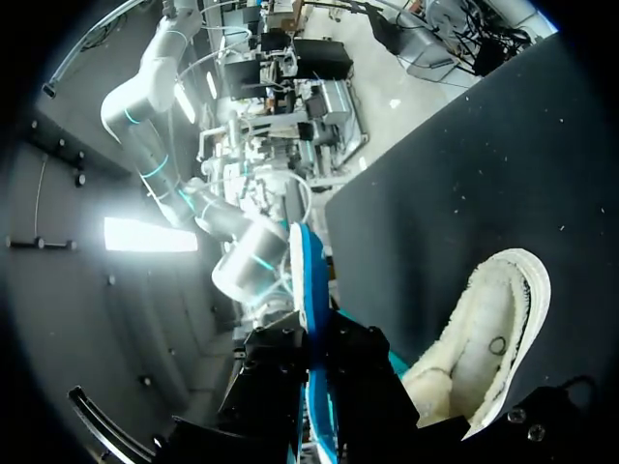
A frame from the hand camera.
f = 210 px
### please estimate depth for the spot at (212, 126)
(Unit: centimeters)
434.4

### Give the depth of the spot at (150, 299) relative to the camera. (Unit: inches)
92.8

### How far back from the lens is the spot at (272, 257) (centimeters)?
36.0

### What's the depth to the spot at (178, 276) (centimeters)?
338.3

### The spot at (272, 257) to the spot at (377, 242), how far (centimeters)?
19.6

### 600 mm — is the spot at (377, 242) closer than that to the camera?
yes

